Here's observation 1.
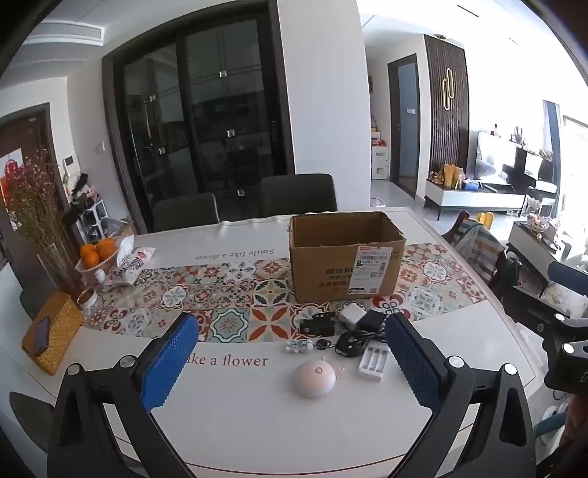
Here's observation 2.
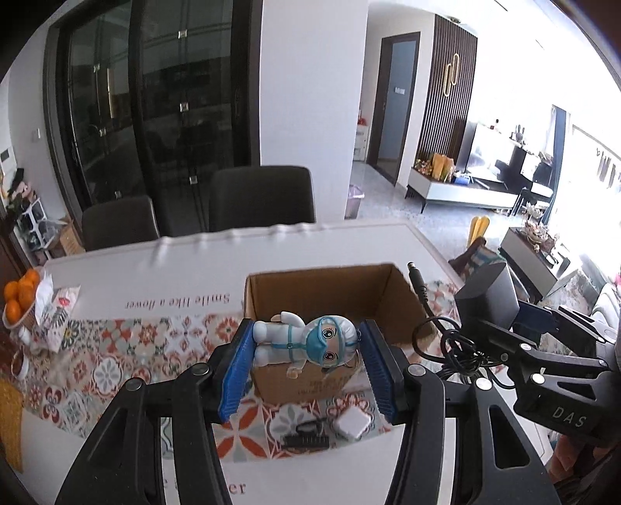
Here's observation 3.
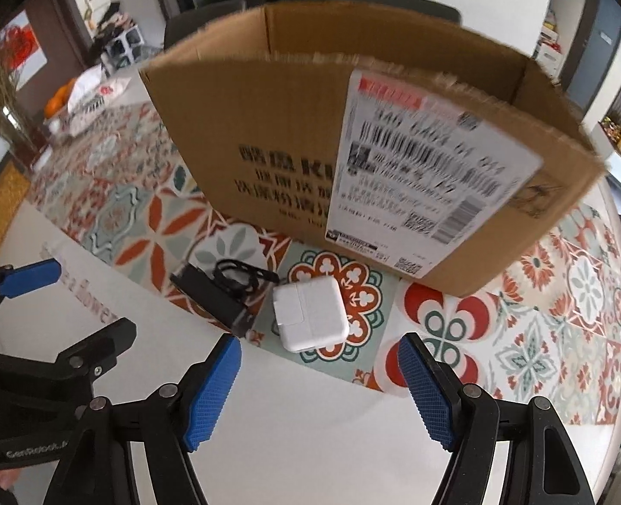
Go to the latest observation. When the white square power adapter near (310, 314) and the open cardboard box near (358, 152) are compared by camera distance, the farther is the white square power adapter.
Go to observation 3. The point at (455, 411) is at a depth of 0.2 feet.
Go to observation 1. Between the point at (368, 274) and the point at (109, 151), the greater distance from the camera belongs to the point at (109, 151).
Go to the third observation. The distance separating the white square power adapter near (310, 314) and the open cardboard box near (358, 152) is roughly 0.3 feet.
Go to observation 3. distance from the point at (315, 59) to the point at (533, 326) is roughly 0.8 feet
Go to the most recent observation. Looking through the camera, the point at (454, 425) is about 0.2 feet away.
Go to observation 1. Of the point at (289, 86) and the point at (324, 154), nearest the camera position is the point at (289, 86).
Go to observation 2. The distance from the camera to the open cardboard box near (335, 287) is 1.3 feet.
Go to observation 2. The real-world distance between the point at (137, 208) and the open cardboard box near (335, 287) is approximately 2.2 feet.
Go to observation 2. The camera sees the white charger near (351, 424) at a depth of 1.0 feet.
